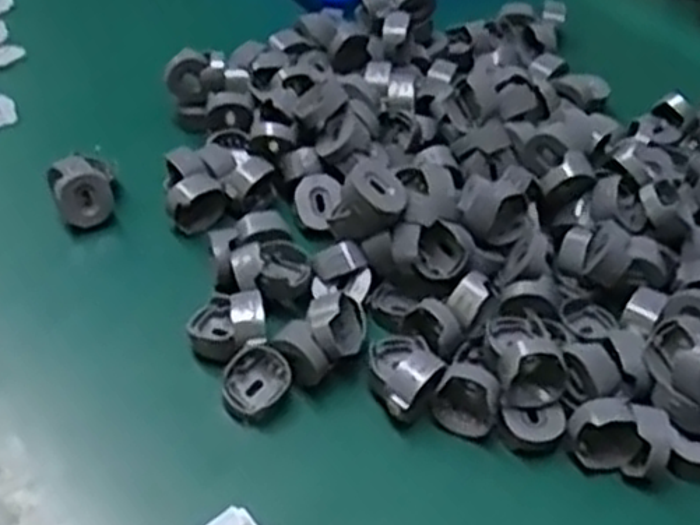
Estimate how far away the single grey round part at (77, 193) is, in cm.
48.0
